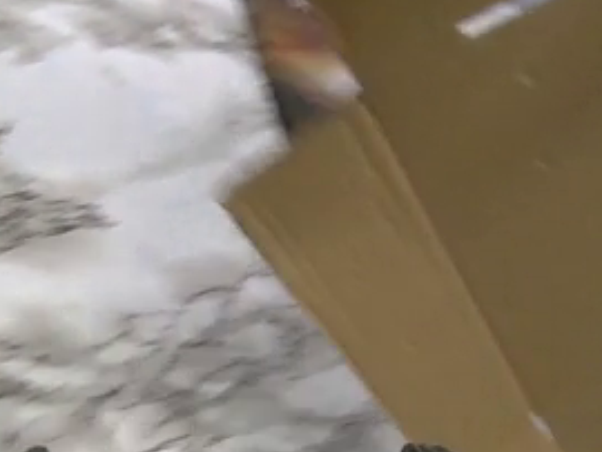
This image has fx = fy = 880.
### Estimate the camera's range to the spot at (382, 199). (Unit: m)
0.250

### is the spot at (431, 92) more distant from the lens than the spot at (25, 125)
no

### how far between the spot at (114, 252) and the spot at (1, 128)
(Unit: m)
0.068

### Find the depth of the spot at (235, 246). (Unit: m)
0.426

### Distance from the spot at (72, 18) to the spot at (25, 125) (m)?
0.077

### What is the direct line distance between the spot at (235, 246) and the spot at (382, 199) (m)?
0.185

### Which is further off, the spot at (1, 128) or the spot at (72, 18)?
spot at (72, 18)

